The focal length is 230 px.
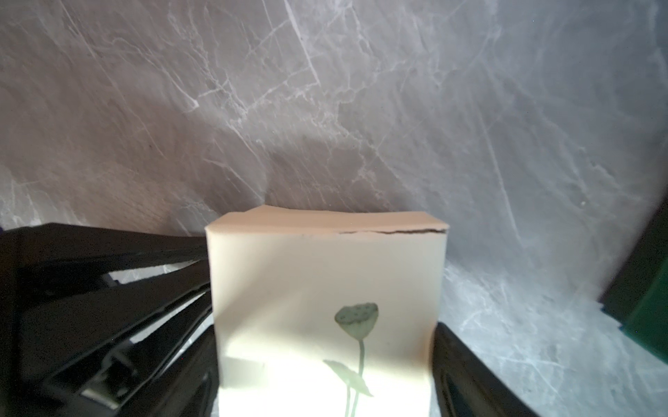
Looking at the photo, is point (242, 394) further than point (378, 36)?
No

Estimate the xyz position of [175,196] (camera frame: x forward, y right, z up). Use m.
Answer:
(0.143, -0.093, 0.004)

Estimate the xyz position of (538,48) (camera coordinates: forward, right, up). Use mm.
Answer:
(104, 94, 64)

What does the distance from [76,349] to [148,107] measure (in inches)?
4.66

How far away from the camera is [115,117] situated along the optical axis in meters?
0.14

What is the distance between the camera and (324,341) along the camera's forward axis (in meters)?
0.09

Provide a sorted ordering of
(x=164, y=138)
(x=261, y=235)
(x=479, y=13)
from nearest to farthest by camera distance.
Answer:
1. (x=261, y=235)
2. (x=479, y=13)
3. (x=164, y=138)

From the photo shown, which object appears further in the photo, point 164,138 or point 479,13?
point 164,138

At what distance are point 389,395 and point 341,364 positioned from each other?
23 mm

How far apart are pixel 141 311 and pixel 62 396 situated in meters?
0.03

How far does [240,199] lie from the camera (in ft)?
0.45

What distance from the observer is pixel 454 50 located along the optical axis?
0.356 ft

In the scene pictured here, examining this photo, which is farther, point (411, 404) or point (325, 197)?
point (325, 197)

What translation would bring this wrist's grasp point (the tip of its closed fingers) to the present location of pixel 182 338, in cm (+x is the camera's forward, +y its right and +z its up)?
(1.8, -7.0, -1.0)

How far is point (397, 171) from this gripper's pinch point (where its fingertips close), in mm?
80

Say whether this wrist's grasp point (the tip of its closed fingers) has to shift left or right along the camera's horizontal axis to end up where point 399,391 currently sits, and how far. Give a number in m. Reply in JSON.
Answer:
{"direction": "right", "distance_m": 0.028}

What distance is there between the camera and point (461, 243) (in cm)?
12.3

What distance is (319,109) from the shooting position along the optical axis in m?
0.12

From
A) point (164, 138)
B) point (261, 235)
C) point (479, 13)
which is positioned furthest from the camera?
point (164, 138)

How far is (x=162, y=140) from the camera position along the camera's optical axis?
0.14 meters

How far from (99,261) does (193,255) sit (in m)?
0.04

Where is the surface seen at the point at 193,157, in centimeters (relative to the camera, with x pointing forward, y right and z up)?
(13.7, -7.8, 2.5)

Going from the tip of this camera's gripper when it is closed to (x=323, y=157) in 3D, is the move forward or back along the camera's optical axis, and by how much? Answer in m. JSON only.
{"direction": "forward", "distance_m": 0.031}

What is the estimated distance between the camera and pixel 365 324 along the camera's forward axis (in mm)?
88

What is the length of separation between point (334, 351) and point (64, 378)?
0.271ft

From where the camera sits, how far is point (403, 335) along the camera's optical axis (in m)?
0.09

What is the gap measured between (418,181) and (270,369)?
0.338 ft
